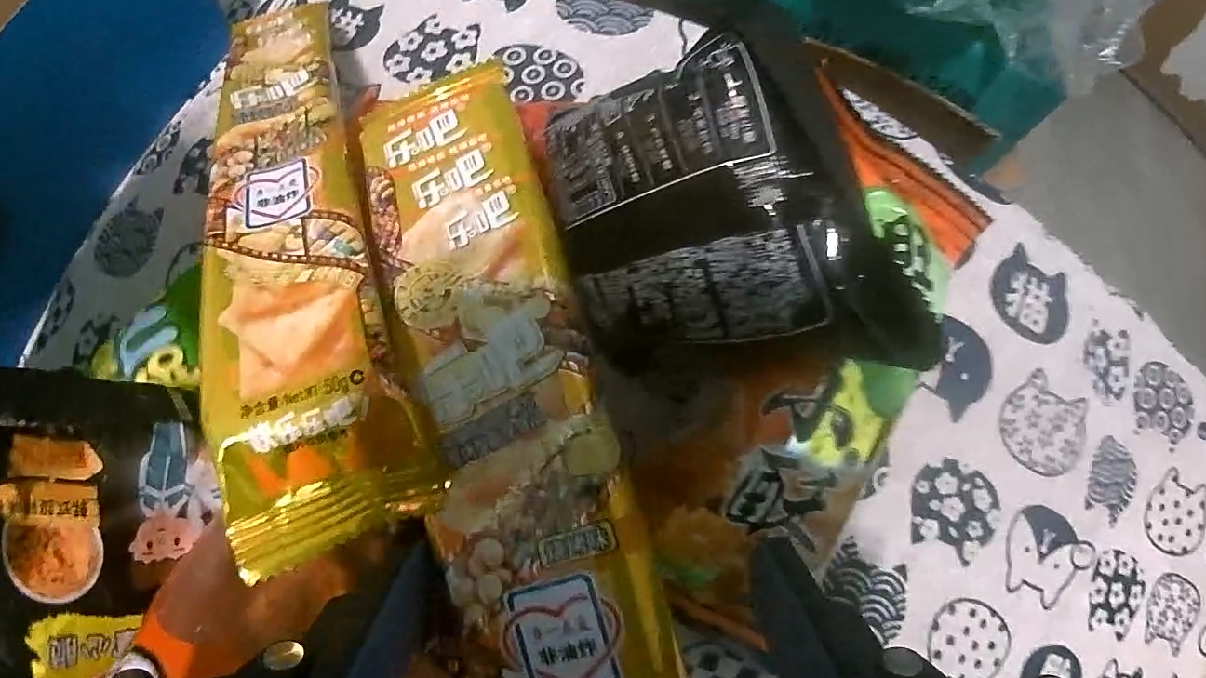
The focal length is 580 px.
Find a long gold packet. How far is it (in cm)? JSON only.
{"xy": [556, 507], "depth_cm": 10.7}
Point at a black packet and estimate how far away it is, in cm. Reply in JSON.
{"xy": [705, 219], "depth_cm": 11.0}
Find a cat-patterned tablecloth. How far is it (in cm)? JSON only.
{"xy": [1078, 451], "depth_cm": 16.4}
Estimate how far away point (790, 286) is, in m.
0.104
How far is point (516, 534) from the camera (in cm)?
10.7
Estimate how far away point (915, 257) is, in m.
0.124
